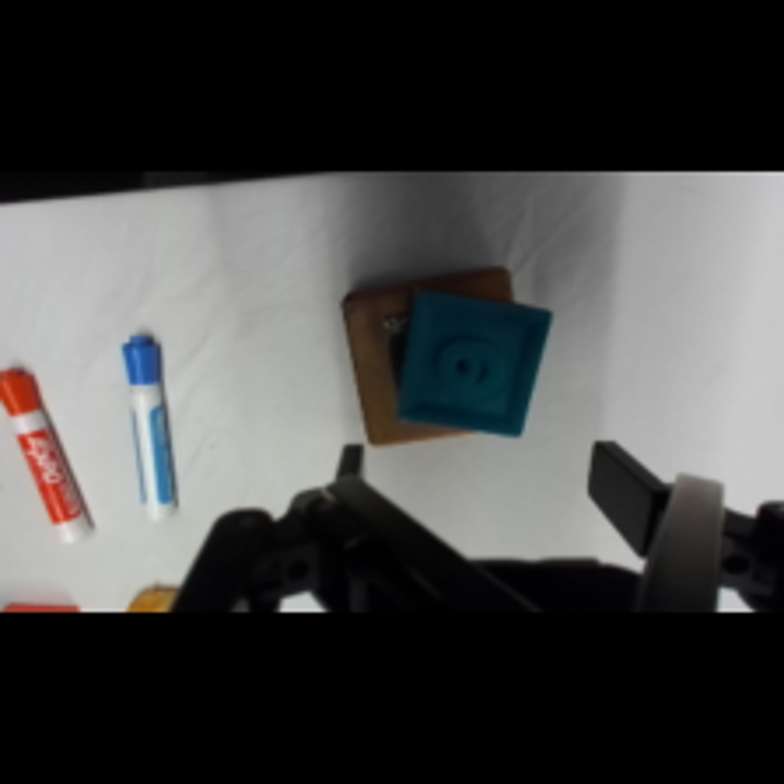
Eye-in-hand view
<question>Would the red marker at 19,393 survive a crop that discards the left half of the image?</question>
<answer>no</answer>
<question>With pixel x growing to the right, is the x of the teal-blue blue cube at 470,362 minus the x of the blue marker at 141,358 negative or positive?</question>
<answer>positive</answer>
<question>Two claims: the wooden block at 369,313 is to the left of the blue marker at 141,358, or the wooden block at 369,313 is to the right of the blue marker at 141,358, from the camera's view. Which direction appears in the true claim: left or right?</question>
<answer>right</answer>
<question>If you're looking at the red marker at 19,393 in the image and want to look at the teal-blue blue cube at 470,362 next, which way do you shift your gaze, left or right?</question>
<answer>right</answer>
